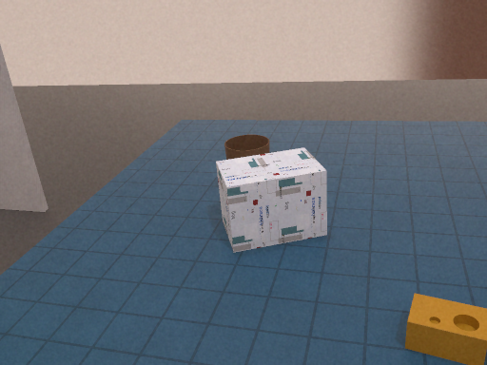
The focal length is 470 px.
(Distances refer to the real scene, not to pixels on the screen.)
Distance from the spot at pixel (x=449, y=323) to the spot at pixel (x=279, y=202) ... 250 mm
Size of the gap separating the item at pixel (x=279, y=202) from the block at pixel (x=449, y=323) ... 182 mm
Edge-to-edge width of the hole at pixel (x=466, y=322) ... 22 mm
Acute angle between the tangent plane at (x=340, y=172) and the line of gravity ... 90°
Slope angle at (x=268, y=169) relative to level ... 0°
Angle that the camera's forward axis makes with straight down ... 65°
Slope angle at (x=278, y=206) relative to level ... 90°
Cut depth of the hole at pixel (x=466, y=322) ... 11 mm
